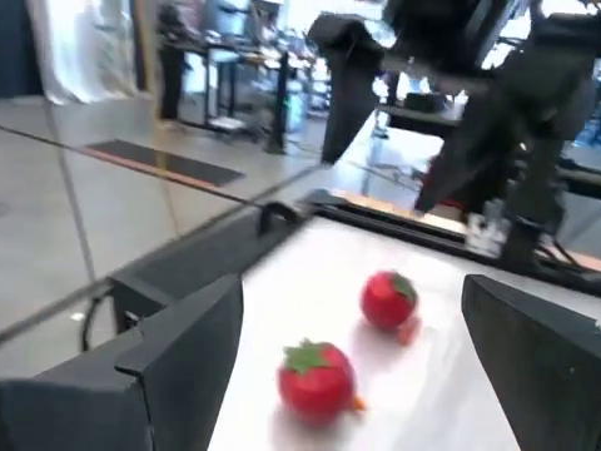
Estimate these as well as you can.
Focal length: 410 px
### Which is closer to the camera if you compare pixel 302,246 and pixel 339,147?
pixel 339,147

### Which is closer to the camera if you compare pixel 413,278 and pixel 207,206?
pixel 413,278

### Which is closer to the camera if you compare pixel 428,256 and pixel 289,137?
pixel 428,256

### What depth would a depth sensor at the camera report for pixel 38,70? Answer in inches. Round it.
182 in

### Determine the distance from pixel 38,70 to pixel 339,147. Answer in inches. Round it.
216 in

